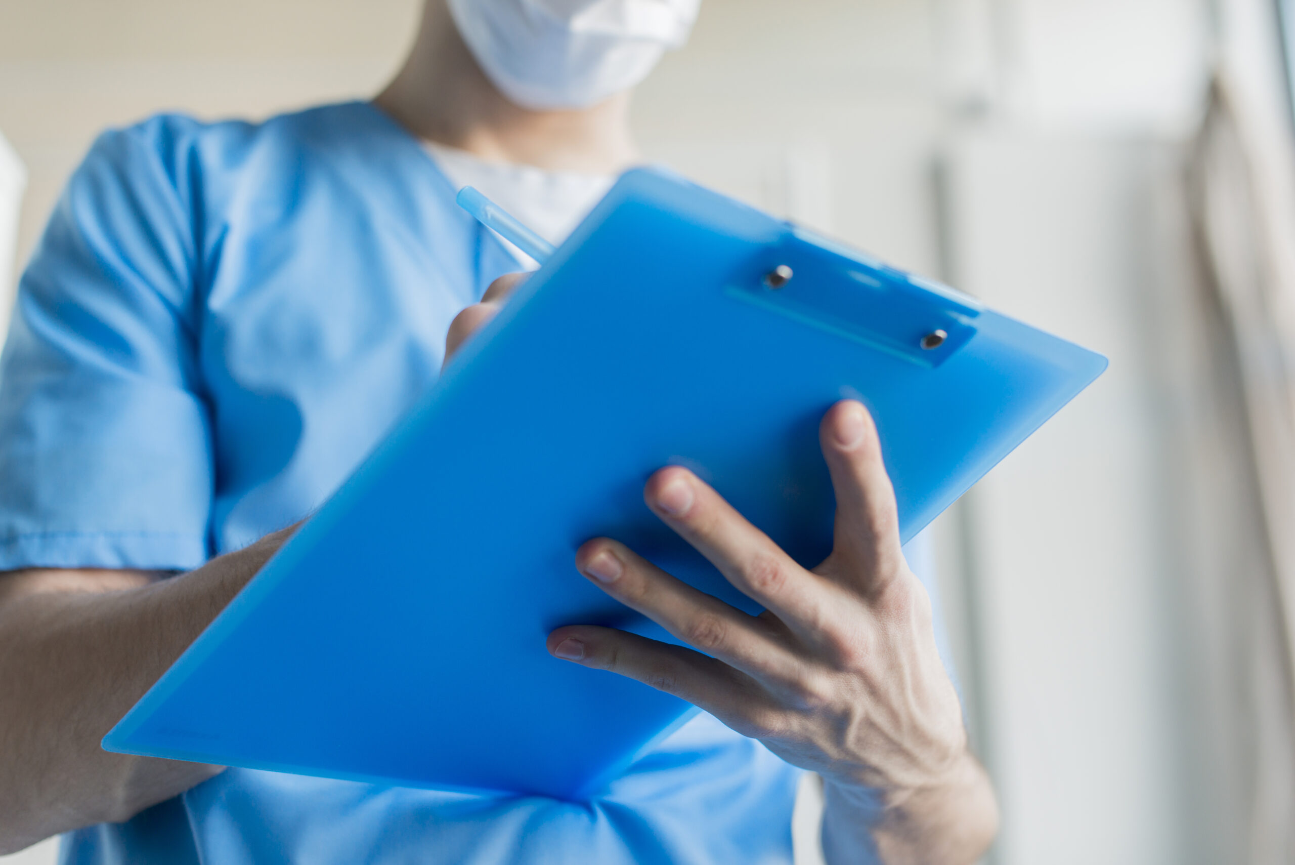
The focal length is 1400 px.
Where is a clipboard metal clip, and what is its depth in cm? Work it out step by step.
Pixel: (858, 299)
Endpoints: (743, 268), (974, 333)
Apparent size = √((974 - 743)² + (333 - 268)²) = 240 px
Physical size ≈ 10.5 cm
Depth = focal length × physical size / apparent size = 1400 × 10.5 / 240 = 61.2 cm
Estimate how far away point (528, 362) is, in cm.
60.5
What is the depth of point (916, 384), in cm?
66.8
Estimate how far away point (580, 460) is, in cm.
65.5
